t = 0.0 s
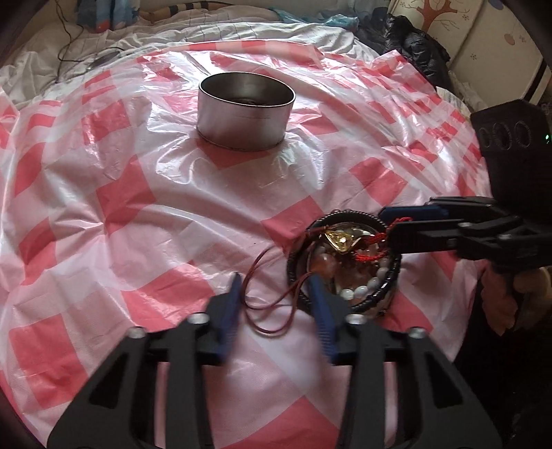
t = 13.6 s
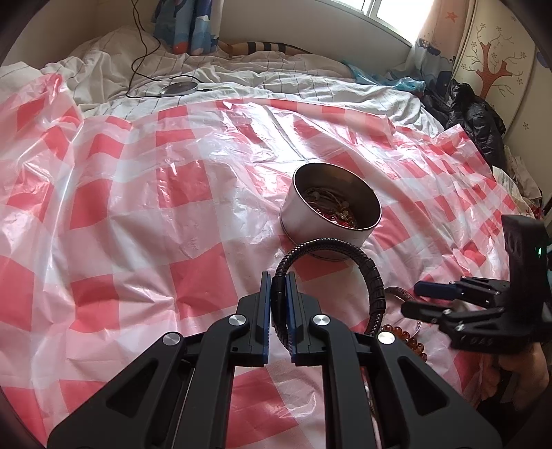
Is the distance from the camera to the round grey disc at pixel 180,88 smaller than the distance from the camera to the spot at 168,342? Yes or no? No.
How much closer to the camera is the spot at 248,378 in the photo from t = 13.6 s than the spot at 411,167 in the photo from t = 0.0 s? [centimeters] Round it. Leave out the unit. 10
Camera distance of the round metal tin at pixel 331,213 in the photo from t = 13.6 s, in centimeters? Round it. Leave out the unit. 24
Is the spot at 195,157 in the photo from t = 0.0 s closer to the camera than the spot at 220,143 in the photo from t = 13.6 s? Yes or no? Yes.
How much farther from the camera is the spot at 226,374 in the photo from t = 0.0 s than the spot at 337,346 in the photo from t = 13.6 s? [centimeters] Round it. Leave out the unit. 2
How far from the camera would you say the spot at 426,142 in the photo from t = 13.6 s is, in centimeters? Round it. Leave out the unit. 56
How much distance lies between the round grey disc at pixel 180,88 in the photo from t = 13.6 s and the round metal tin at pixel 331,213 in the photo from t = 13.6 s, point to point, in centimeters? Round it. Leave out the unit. 49
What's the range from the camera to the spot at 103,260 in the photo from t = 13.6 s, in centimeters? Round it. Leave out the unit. 15
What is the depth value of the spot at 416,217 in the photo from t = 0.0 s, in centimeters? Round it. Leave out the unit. 13
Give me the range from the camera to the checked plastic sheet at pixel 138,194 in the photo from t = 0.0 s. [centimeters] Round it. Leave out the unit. 14
